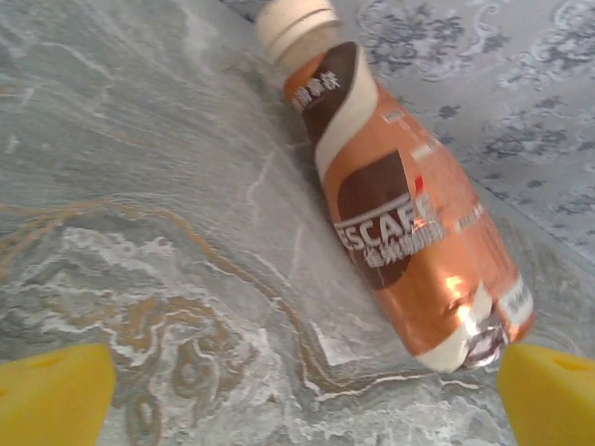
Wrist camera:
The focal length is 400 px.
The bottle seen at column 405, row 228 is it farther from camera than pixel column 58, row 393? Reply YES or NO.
YES.
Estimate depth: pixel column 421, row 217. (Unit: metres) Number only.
0.144
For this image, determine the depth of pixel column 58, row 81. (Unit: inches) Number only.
5.0
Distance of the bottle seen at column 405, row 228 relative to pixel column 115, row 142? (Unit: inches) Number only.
4.2
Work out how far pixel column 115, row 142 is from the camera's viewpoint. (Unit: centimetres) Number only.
13.3
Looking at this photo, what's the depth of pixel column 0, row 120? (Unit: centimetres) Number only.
11.4
